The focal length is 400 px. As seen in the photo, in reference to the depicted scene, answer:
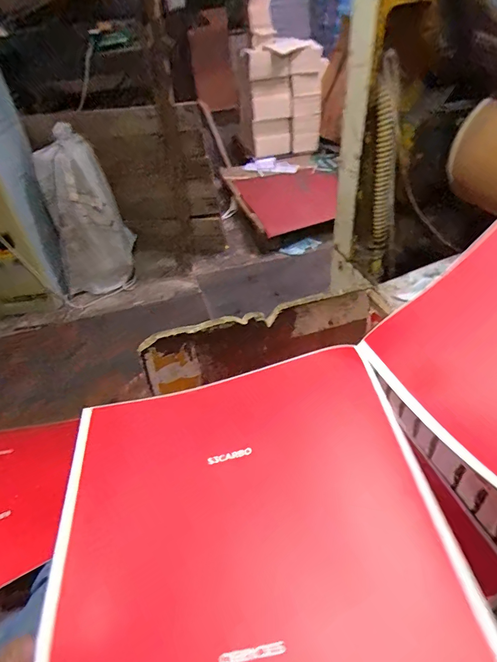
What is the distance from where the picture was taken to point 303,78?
2.29 metres

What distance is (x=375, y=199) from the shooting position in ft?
2.81

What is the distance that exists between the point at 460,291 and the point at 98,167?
126.9cm

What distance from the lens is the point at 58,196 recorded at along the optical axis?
1429 millimetres

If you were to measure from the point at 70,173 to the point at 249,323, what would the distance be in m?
0.97

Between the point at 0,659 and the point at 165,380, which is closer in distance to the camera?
the point at 0,659

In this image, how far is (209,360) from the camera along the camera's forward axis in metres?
0.84

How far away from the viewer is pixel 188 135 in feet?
4.89

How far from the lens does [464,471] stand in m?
0.71

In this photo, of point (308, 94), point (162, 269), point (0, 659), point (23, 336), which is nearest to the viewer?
point (0, 659)

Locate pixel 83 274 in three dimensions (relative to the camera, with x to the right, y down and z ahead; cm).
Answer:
(-68.5, -23.6, 165.0)

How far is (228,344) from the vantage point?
82.6 centimetres

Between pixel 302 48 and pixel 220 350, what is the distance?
2035 mm

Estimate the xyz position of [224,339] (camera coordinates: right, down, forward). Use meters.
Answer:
(-0.048, 0.018, 0.814)

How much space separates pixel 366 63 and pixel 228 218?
158.0 cm

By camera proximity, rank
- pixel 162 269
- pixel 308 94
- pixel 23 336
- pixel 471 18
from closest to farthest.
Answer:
1. pixel 471 18
2. pixel 23 336
3. pixel 162 269
4. pixel 308 94

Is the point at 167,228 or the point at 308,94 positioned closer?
the point at 167,228

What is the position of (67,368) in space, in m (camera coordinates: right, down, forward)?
(-0.685, 0.144, 1.510)

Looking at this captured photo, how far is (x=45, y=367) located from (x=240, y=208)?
1.29 m

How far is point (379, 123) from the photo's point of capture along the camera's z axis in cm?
77.1

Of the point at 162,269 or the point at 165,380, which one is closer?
the point at 165,380

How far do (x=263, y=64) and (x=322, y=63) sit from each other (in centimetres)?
35.9

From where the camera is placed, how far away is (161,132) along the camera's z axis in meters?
1.48
